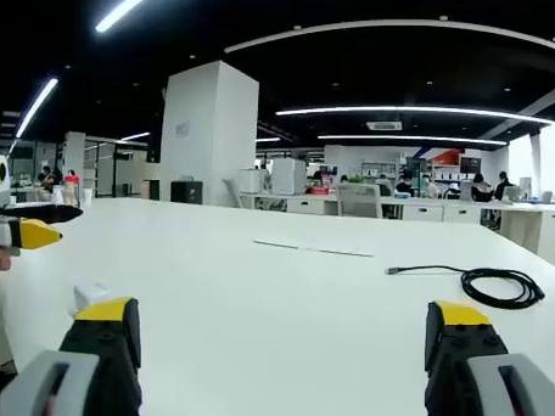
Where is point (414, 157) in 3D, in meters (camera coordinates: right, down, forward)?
(2.996, -1.073, 4.980)

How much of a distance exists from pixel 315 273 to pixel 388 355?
239 millimetres

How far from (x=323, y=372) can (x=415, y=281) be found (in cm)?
26.1

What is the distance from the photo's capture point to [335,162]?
17.534 feet

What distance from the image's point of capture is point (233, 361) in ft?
0.628

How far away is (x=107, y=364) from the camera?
0.188 feet

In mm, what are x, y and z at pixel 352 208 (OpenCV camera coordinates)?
(663, 9, 2216)

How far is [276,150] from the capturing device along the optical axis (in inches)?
208.81

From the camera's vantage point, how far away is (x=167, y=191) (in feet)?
11.489

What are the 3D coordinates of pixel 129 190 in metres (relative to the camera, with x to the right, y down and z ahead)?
(-3.615, -0.386, 5.535)

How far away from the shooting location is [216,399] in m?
0.143

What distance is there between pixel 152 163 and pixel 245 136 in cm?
151.7

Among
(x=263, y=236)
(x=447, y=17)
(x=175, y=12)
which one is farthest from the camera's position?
(x=175, y=12)

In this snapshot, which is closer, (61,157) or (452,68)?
(452,68)

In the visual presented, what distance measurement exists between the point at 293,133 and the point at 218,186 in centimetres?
272.3

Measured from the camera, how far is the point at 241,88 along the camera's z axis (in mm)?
3505

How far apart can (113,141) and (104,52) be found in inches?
133.96

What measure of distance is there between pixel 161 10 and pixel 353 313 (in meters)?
3.077

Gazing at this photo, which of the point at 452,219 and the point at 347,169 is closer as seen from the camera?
the point at 452,219

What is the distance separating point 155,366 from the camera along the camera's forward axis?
6.57 inches

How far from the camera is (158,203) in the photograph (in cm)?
150.9

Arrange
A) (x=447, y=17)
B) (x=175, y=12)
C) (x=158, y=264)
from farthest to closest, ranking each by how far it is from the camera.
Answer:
(x=175, y=12) > (x=447, y=17) > (x=158, y=264)

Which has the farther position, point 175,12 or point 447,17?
point 175,12
